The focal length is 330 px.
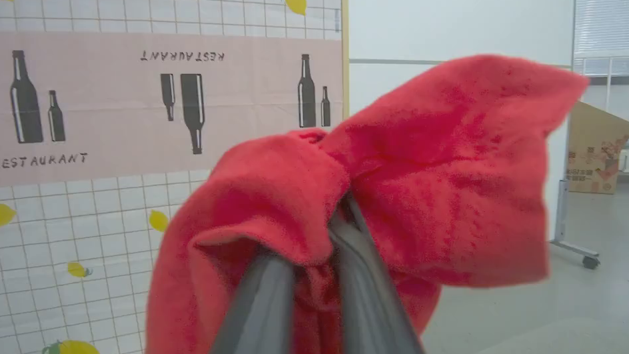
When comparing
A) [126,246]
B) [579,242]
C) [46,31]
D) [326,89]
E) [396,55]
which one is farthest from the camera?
[579,242]

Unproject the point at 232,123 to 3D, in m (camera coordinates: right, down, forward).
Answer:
(-0.190, -0.127, 0.741)

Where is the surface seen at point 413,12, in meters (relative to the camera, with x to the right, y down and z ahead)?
(0.283, -0.473, 0.912)

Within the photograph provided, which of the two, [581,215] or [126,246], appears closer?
[126,246]

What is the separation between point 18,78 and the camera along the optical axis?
571mm

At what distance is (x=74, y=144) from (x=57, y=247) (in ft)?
0.73

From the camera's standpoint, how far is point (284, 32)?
29.38 inches

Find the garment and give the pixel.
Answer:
(442,165)

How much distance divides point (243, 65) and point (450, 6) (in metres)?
0.67

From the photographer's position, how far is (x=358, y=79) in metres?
0.88

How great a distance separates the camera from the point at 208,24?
0.68 m

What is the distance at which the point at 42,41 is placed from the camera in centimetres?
57.4

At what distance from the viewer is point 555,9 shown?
42.95 inches

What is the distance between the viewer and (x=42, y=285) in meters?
0.66

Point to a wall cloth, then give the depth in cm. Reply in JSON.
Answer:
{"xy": [76, 98], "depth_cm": 61.5}

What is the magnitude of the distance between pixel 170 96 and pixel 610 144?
283.5 cm

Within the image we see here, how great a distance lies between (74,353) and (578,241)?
210.8cm

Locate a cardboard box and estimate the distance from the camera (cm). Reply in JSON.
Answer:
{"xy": [599, 149], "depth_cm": 229.1}

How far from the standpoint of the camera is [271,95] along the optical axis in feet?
2.50

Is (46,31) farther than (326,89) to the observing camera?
No
